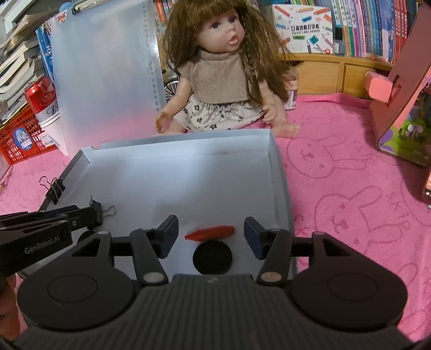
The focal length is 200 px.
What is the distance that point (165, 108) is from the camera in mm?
298

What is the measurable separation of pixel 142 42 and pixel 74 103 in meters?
0.17

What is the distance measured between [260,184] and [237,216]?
46mm

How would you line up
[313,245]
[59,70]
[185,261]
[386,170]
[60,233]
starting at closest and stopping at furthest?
[313,245]
[60,233]
[185,261]
[386,170]
[59,70]

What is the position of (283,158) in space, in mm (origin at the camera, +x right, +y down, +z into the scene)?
(89, -17, 242)

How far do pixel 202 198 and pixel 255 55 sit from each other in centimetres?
20.5

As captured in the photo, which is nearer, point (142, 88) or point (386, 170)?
point (386, 170)

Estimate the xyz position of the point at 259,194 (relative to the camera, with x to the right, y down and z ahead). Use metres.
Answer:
(0.048, 0.024, 0.204)

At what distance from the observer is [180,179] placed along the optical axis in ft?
0.77

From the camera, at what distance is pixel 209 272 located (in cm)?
15.1

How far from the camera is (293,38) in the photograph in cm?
28.1

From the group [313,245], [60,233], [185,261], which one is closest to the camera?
[313,245]

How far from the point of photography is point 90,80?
291mm

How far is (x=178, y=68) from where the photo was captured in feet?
0.92

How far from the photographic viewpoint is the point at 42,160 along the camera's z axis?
37.3 cm

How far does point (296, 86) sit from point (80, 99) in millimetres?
387

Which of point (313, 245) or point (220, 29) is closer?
point (313, 245)

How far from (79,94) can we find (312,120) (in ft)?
1.38

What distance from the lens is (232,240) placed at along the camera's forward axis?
0.17m

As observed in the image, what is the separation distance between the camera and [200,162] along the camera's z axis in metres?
0.25

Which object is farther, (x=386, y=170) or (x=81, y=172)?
(x=81, y=172)

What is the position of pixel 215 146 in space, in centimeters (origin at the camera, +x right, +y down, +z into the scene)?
(0.3, -3.1, 25.1)

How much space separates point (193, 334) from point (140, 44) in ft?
1.20
